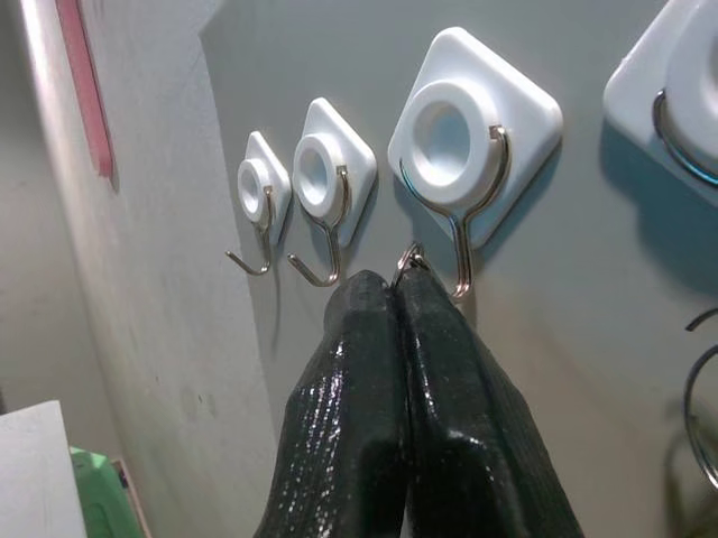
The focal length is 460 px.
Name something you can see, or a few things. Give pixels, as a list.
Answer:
- small key ring (406, 258)

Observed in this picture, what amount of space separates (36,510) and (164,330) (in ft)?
1.00

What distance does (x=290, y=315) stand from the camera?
0.706 feet

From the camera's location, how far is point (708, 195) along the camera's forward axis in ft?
0.23

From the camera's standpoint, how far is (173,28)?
272 mm

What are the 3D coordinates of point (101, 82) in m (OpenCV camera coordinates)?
(-0.291, -0.206, 0.512)

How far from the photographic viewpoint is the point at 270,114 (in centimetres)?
19.1

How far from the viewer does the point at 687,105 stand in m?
0.07

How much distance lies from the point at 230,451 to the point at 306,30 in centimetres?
32.2

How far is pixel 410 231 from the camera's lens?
0.432 feet

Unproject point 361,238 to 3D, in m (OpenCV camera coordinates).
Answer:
(0.001, -0.009, 0.154)

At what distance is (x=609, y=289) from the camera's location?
0.09 meters

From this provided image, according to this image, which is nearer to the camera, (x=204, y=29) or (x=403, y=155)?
(x=403, y=155)

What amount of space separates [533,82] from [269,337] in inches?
7.44

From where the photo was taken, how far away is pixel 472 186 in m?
0.10

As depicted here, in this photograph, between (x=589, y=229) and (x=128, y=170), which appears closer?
(x=589, y=229)

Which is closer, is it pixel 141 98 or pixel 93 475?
pixel 141 98

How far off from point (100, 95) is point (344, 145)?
52.1cm
